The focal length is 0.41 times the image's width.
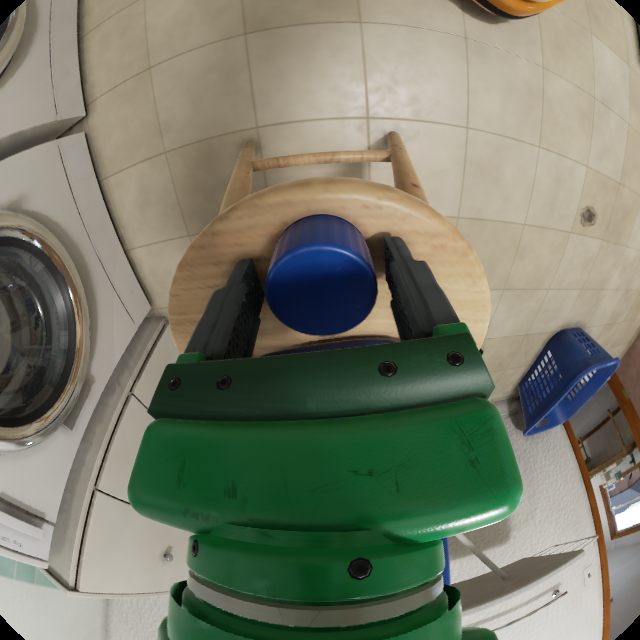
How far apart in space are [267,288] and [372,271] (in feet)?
0.166

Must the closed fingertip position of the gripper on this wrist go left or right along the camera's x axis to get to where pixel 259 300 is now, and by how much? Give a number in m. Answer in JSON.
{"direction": "left", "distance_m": 0.036}

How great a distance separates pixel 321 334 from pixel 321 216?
65 millimetres

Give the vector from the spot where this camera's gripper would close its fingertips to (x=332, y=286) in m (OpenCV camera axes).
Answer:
(0.006, 0.015, -0.027)

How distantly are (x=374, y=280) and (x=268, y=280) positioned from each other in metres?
0.050

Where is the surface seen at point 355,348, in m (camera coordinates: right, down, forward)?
(0.009, 0.008, 0.068)

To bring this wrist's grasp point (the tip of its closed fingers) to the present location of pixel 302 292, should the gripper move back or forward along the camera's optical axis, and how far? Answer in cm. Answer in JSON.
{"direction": "back", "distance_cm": 2.4}

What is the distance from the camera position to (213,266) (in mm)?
161

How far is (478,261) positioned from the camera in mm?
157

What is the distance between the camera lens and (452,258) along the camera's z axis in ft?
0.504

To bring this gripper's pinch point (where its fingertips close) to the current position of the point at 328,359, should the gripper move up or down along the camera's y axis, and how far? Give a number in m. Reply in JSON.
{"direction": "down", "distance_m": 0.041}

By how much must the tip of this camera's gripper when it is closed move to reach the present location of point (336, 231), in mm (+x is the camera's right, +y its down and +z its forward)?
(8, -12, -28)

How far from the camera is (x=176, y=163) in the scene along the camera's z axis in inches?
18.58

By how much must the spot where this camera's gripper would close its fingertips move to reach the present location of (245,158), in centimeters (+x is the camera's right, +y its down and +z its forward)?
(-12.2, -23.2, 20.9)

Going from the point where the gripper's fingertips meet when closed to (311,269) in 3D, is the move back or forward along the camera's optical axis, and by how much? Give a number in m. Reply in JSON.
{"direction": "back", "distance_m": 0.033}

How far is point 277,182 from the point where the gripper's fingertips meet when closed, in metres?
0.472

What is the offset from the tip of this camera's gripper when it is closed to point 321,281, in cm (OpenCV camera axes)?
(0.0, 1.3, -2.9)

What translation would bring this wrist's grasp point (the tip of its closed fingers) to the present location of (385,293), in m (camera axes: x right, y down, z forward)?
(0.045, 0.013, 0.026)

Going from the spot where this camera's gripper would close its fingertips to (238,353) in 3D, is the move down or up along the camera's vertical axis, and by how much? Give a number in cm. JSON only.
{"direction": "down", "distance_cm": 4.6}

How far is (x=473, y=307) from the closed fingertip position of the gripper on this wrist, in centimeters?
12.5
